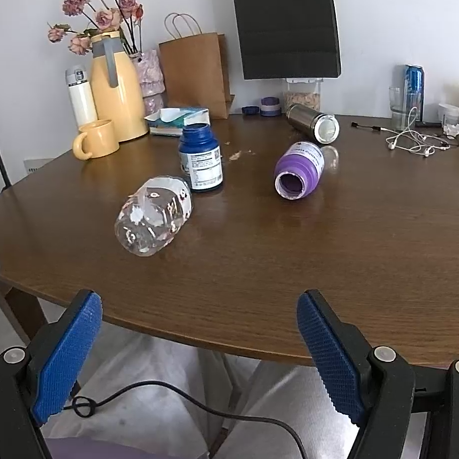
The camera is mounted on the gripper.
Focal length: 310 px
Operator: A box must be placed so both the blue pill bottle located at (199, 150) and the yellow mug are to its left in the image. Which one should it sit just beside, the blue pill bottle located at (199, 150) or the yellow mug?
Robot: the blue pill bottle
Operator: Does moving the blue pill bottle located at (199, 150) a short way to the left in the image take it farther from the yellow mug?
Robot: no
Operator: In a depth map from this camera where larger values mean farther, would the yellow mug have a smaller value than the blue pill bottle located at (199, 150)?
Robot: no
